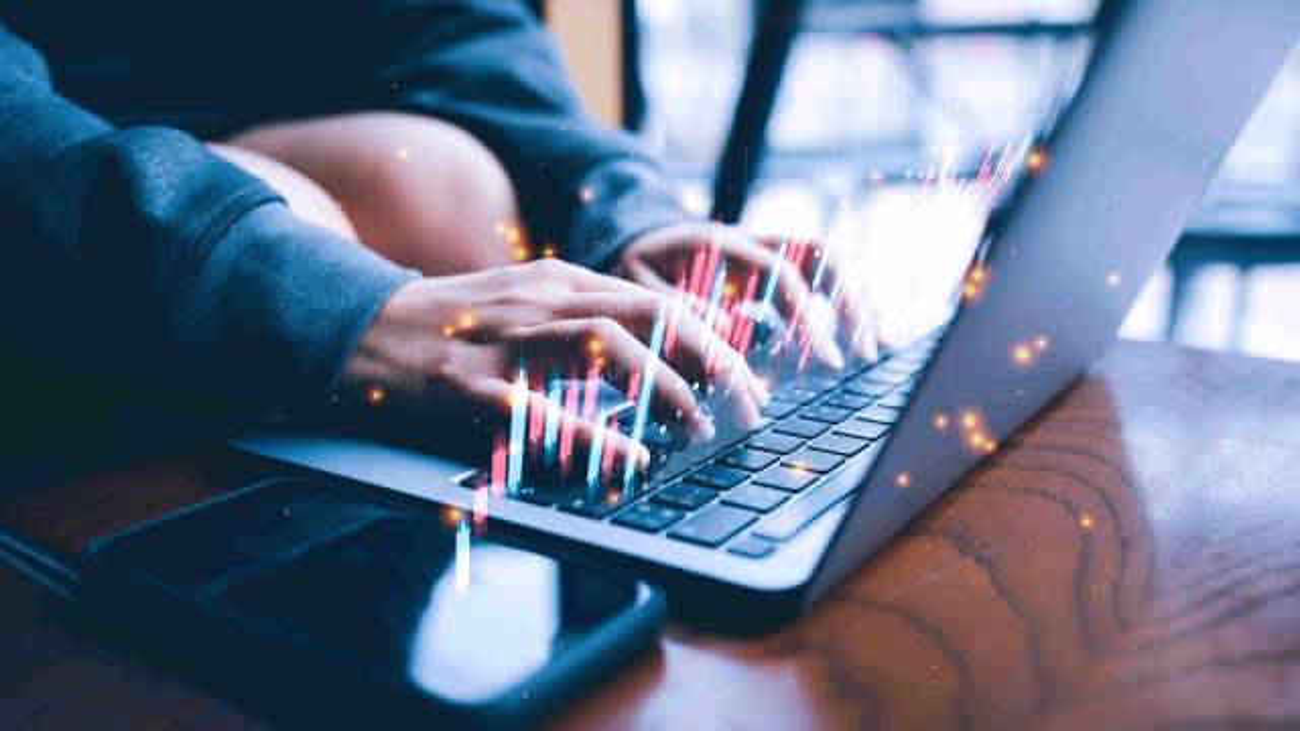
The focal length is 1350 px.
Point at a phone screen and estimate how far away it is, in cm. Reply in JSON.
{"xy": [380, 585], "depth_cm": 38.7}
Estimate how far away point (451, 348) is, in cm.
51.8
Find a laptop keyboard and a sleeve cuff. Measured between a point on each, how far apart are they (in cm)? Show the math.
Laptop keyboard: pixel (756, 463), depth: about 47.4 cm
Sleeve cuff: pixel (283, 307), depth: about 51.6 cm
Difference across the image: about 18.6 cm
Depth difference = 51.6 - 47.4 = 4.2 cm
Total distance = sqrt(difference across the image^2 + depth difference^2) = sqrt(18.6^2 + 4.2^2) = 19.1 cm
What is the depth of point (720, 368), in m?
0.508
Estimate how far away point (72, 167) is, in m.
0.525
